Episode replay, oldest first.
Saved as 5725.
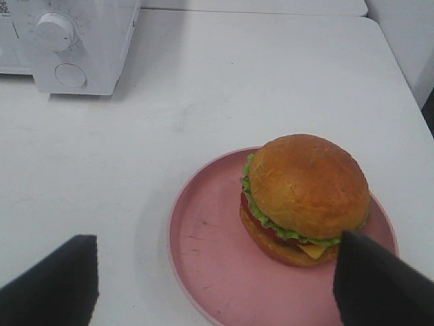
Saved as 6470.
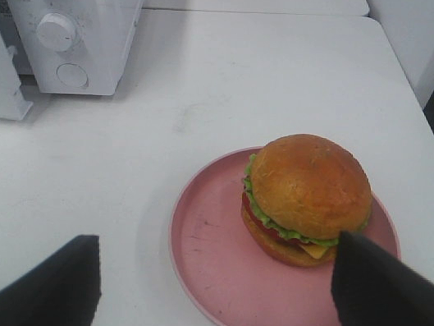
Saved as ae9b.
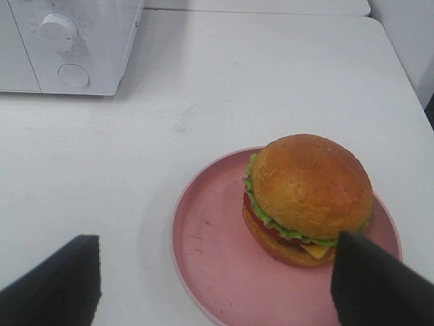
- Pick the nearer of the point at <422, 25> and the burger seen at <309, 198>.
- Checking the point at <422, 25> against the burger seen at <309, 198>, the one with less depth is the burger seen at <309, 198>.
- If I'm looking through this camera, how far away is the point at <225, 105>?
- The estimated depth of the point at <225, 105> from the camera is 54 cm.
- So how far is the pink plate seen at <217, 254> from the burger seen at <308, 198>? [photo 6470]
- The segment joining the pink plate seen at <217, 254> and the burger seen at <308, 198> has a length of 11 cm.
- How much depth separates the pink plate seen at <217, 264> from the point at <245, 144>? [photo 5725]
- How much farther the point at <245, 144> is than the pink plate seen at <217, 264> from the camera: 11 cm.
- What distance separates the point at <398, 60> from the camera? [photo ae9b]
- The distance from the camera to the point at <398, 60> comes out to 61 cm.
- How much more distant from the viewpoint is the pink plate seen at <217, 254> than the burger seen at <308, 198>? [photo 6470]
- Subtracting the depth of the burger seen at <308, 198> from that of the pink plate seen at <217, 254> gives 7 cm.
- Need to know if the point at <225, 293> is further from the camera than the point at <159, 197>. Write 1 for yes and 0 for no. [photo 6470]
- 0
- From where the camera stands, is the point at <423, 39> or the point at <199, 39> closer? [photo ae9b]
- Checking the point at <423, 39> against the point at <199, 39>, the one with less depth is the point at <423, 39>.
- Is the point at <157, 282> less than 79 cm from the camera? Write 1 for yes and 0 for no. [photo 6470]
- 1
